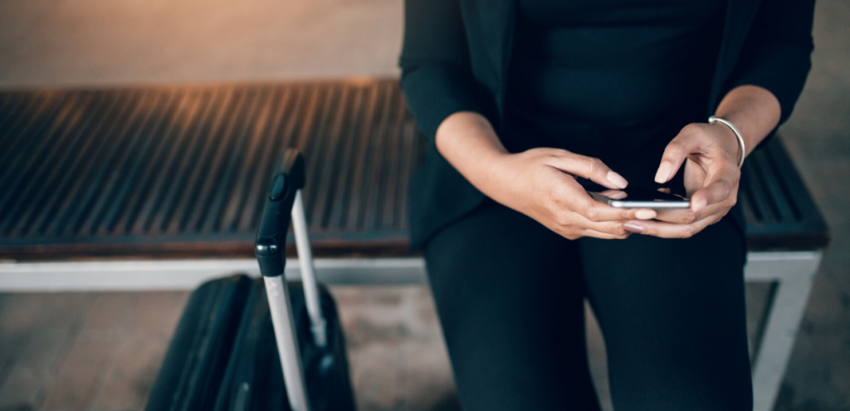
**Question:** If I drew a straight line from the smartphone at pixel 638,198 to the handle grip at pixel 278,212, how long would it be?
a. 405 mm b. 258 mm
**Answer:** a

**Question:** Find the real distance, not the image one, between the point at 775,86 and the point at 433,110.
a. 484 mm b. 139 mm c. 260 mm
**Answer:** a

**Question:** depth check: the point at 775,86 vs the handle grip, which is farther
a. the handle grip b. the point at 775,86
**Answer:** b

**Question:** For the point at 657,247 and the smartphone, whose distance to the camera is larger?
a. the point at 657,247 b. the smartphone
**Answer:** a

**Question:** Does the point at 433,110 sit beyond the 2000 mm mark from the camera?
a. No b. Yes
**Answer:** a

